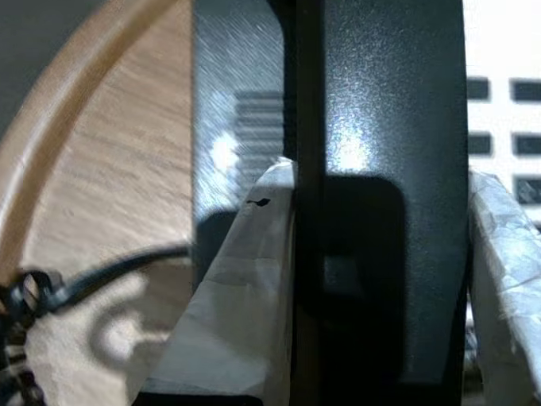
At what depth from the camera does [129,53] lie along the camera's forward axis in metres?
0.193

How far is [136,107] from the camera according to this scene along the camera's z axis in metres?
0.192

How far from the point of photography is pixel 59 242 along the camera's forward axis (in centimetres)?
18.9

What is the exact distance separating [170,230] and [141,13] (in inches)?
3.08

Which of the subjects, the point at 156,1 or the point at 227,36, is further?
the point at 156,1

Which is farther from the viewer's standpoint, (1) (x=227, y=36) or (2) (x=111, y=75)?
(2) (x=111, y=75)

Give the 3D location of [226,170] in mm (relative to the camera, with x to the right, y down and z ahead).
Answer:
(-12, -10, 158)

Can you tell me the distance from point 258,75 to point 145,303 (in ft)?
0.294

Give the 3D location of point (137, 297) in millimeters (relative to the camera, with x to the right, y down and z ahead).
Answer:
(-46, 33, 189)

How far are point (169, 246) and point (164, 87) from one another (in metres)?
0.057

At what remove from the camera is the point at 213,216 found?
157 mm

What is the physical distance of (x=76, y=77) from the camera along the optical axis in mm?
188

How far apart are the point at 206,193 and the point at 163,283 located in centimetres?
4.8

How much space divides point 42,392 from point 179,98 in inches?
4.40

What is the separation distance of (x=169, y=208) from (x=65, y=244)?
0.122 feet

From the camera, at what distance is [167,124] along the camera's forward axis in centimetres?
19.1

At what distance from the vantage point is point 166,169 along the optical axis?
191 mm

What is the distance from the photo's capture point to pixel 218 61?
0.514 ft

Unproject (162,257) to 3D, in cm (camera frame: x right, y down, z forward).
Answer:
(-3.7, 1.9, 18.9)

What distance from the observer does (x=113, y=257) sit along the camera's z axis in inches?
7.45
